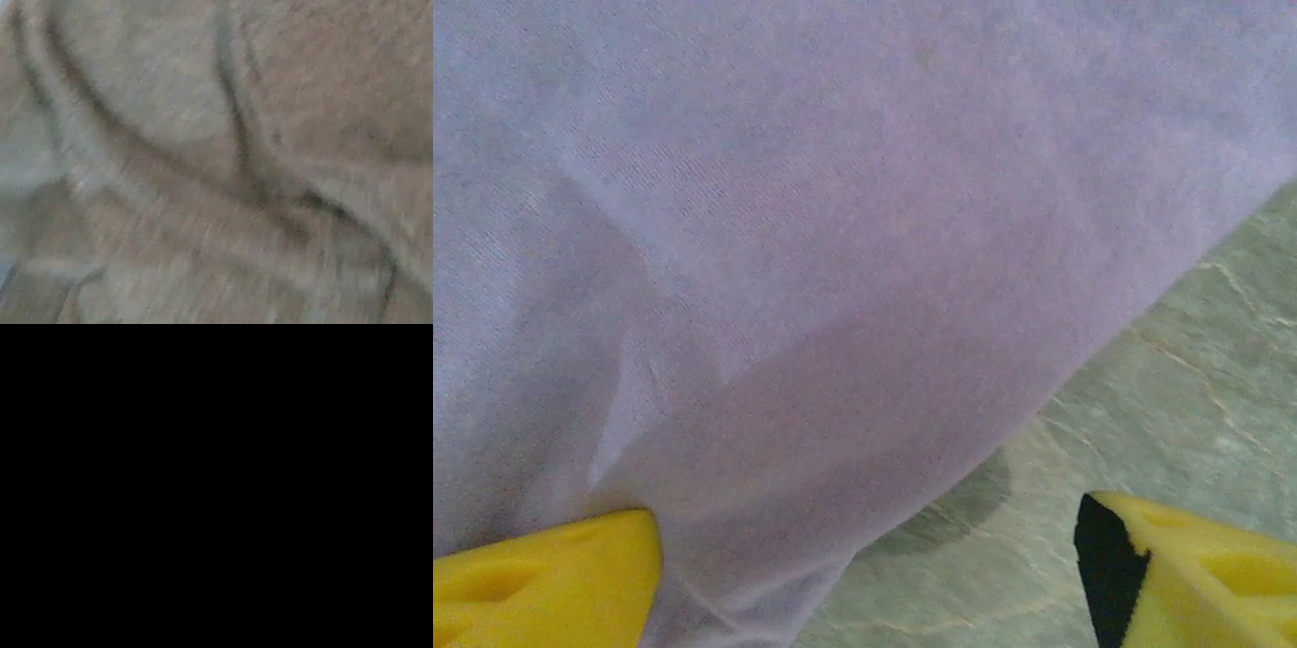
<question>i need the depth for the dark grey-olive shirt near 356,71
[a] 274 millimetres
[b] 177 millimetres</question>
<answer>[b] 177 millimetres</answer>
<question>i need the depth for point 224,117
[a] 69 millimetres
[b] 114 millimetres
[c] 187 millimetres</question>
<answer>[c] 187 millimetres</answer>
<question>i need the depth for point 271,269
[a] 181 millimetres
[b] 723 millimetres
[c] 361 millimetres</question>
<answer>[a] 181 millimetres</answer>
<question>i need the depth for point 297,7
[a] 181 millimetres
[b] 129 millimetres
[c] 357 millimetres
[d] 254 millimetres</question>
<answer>[a] 181 millimetres</answer>
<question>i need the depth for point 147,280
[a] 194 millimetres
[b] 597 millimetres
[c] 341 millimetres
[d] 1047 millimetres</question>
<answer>[a] 194 millimetres</answer>
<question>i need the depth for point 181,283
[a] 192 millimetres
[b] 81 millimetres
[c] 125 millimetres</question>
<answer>[a] 192 millimetres</answer>
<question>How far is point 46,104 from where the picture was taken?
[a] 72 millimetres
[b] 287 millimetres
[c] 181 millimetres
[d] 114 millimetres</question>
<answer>[c] 181 millimetres</answer>
